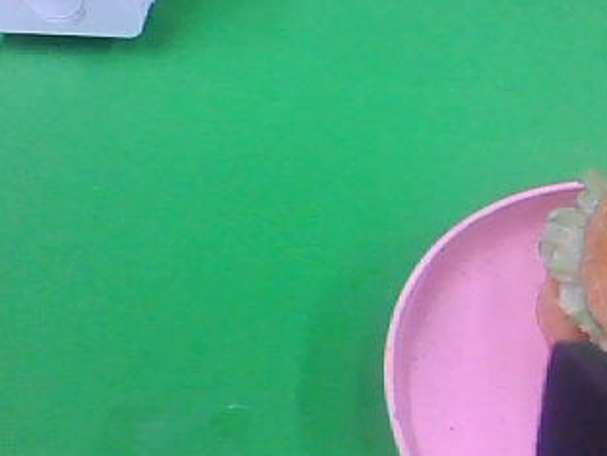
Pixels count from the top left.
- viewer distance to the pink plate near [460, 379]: 395 millimeters
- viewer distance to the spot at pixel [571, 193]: 426 millimeters
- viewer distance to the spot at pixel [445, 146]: 482 millimeters
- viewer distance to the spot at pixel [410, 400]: 387 millimeters
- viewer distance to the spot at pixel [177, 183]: 465 millimeters
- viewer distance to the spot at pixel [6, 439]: 384 millimeters
